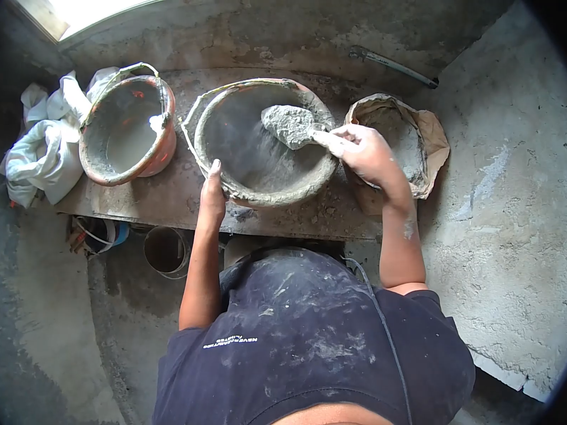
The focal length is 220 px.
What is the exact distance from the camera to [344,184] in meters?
0.614

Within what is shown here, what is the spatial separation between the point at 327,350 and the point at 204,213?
12.46 inches

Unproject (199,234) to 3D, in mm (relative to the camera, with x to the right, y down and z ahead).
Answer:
(-160, 42, 397)

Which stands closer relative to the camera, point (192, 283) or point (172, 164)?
point (192, 283)

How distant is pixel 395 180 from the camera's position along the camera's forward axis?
29.4 centimetres

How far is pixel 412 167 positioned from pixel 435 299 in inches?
14.62

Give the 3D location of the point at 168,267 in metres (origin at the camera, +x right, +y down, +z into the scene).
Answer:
(-0.714, 0.343, 1.195)

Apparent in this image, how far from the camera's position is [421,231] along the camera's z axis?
617 millimetres

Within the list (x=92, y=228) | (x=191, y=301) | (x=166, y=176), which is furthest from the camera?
(x=92, y=228)

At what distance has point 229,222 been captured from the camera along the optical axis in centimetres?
58.6

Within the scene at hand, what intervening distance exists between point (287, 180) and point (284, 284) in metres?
0.302

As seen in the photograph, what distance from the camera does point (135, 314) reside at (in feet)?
4.057

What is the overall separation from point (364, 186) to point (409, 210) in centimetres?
24.2

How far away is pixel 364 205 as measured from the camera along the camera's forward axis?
57.8 cm

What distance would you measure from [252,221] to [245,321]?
1.134ft

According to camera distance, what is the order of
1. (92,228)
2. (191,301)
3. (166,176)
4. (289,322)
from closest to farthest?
(289,322) < (191,301) < (166,176) < (92,228)

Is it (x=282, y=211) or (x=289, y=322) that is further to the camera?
(x=282, y=211)

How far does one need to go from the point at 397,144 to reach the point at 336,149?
341 millimetres

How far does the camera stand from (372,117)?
20.33 inches

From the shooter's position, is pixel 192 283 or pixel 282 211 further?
pixel 282 211

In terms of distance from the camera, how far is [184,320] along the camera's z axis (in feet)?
1.225

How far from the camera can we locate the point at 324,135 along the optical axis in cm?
38.1

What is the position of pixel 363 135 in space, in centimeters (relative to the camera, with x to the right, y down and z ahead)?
(13.0, -12.2, 32.0)
